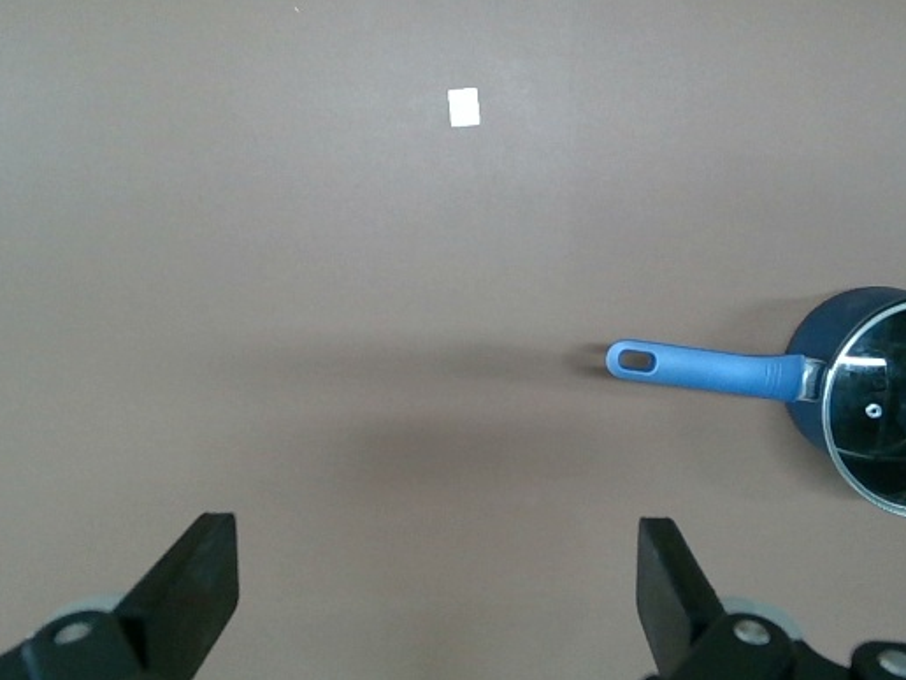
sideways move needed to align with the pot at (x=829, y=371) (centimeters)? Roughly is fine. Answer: right: 27
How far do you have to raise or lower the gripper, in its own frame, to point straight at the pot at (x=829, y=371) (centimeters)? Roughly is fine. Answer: down: 4
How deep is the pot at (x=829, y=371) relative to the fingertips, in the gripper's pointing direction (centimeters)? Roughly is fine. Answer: 35
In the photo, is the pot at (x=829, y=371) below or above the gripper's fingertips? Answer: above
